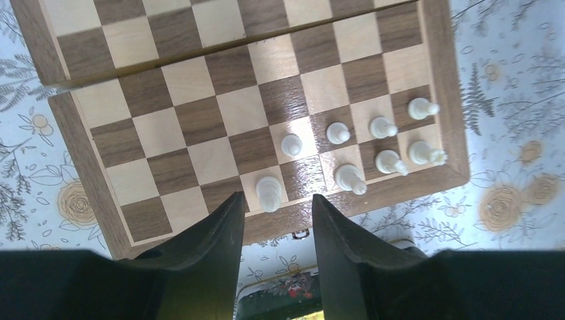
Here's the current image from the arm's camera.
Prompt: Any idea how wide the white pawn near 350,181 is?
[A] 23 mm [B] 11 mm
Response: A

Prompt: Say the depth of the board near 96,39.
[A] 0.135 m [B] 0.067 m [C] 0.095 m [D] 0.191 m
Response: D

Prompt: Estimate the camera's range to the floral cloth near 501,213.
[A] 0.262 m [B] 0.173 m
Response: A

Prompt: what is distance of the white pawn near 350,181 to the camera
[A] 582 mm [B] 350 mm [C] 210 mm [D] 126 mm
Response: C

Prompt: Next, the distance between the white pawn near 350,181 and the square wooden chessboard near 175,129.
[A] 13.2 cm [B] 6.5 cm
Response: A

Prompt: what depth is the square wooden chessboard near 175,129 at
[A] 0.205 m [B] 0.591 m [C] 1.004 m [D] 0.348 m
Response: A

